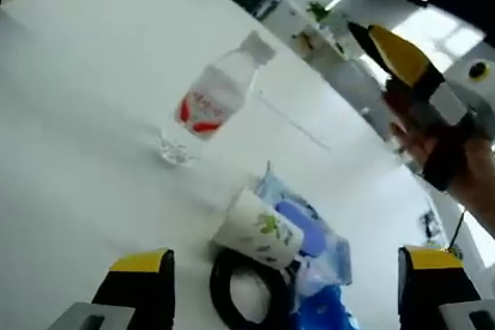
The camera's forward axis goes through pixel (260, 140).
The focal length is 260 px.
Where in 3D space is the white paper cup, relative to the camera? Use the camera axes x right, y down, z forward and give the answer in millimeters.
(-22, 83, 229)
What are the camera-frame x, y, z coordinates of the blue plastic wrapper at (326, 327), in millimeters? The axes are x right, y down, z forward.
(61, 230, 254)
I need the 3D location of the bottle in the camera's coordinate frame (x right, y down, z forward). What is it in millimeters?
(-54, -44, 222)
